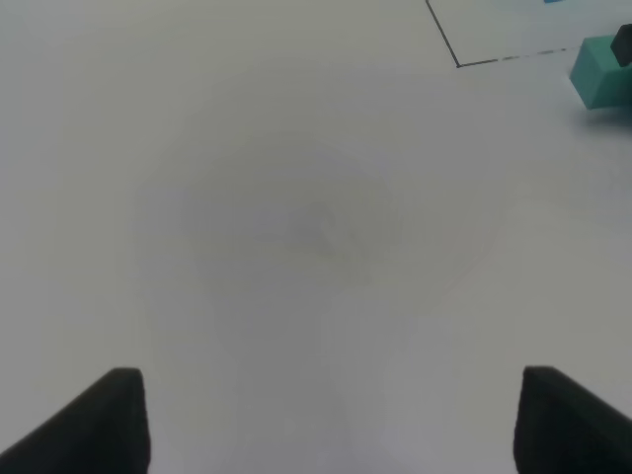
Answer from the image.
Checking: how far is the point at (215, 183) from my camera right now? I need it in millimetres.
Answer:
457
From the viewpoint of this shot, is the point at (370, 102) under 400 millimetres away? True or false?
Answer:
false
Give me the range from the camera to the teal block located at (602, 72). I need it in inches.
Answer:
18.0
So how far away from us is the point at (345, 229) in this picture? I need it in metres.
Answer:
0.426
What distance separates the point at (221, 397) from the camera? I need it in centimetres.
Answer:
35.9
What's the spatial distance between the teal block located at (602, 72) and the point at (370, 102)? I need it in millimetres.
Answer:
176
